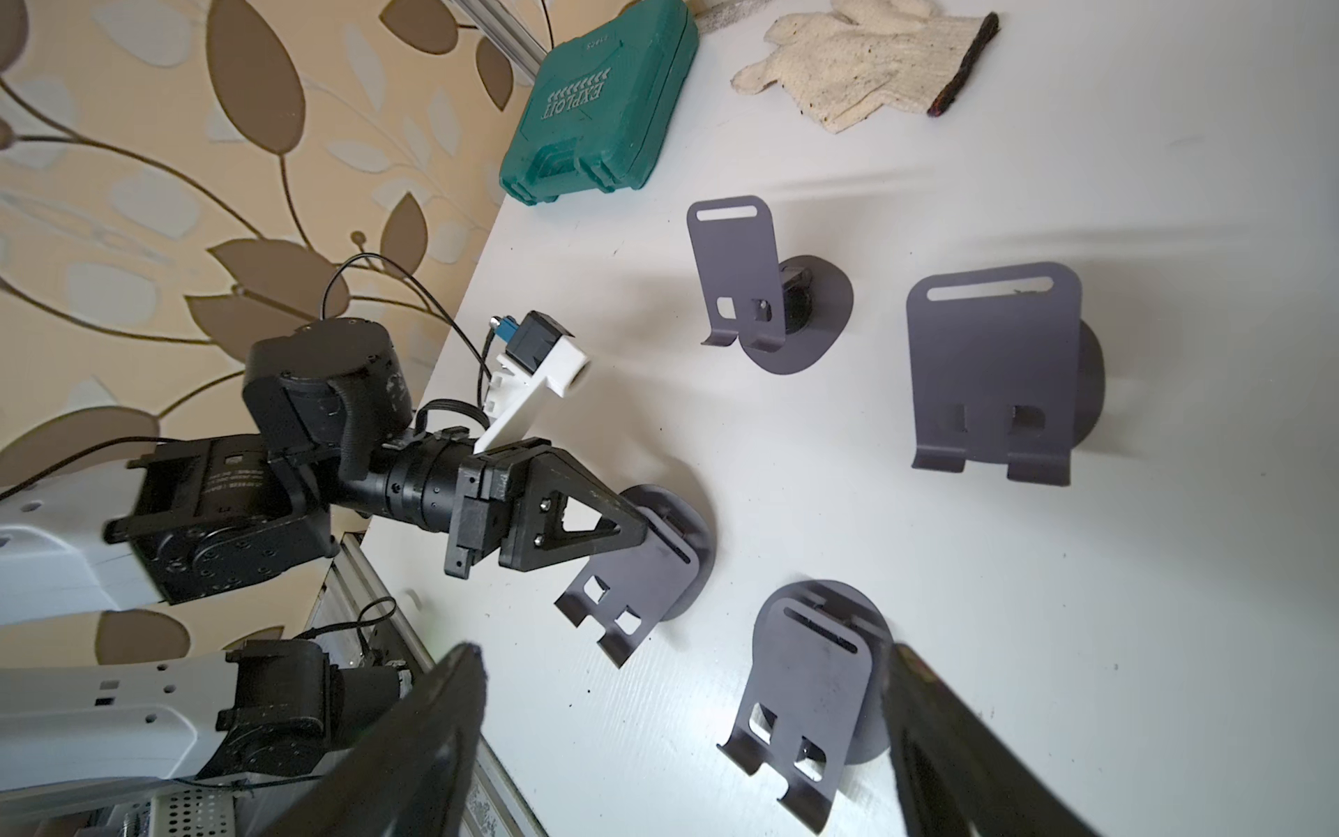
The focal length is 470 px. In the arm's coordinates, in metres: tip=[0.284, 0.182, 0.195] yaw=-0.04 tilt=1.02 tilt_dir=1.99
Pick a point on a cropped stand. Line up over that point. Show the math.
Cropped stand: pixel (741, 271)
Going straight down, the gripper lands at: (902, 650)
Error right in the image ~ -0.041 m
Error up in the image ~ 0.190 m
Image right, in the arm's axes = (cos(yaw), sin(yaw)) = (cos(-0.04), sin(-0.04)) = (0.999, -0.040)
Image up, in the arm's axes = (-sin(yaw), cos(yaw)) = (0.040, 0.999)
Move = error right * image right + error up * image up = -0.041 * (0.999, -0.040) + 0.190 * (0.040, 0.999) = (-0.033, 0.191) m
New position = tip + move = (0.284, 0.182) + (-0.033, 0.191) = (0.251, 0.373) m
Distance to move = sqrt((-0.033)**2 + 0.191**2) = 0.194 m
Lined up before the move (within 0.02 m)? 0.194 >= 0.02, so no
